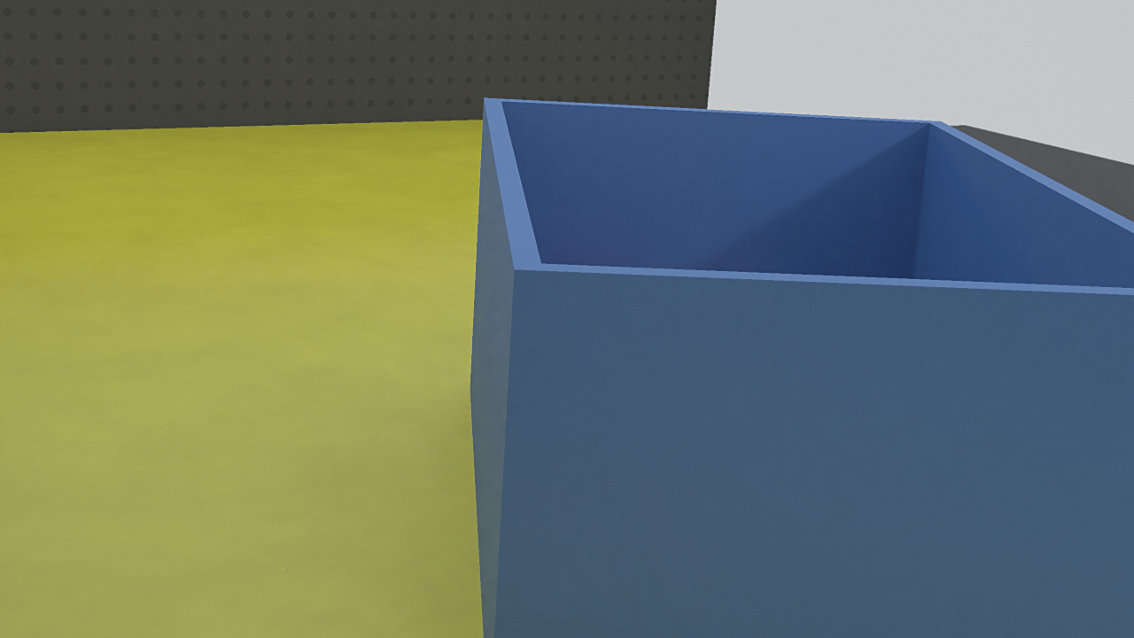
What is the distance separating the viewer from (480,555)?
68.1cm

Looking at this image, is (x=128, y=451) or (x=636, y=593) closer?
(x=636, y=593)

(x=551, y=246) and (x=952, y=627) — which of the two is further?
(x=551, y=246)

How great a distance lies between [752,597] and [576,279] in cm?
13.1

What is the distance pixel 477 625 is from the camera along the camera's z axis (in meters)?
0.635

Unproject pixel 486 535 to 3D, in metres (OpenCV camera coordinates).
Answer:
(-0.032, 0.087, 0.630)

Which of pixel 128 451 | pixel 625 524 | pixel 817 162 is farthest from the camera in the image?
pixel 817 162

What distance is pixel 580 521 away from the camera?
1.752ft

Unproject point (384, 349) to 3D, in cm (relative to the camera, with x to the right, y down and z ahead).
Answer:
(-11.4, 1.9, 98.1)

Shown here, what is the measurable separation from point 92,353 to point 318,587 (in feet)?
1.132

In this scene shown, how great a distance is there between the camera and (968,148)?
82.0 centimetres

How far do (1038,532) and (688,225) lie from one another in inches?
14.87

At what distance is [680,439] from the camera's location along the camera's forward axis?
0.528 meters

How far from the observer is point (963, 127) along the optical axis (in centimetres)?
695.6

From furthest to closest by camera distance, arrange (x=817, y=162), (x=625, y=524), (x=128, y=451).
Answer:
(x=817, y=162), (x=128, y=451), (x=625, y=524)

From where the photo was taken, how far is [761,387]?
52.5cm

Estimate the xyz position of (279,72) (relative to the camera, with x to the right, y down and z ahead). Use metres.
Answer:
(-0.316, -0.272, 1.732)

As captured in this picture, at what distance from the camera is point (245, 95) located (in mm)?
1720

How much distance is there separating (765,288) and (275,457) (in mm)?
360

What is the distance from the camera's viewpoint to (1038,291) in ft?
1.717

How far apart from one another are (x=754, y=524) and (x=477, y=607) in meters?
0.158

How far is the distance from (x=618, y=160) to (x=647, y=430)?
0.373m

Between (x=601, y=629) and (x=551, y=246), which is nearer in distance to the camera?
(x=601, y=629)
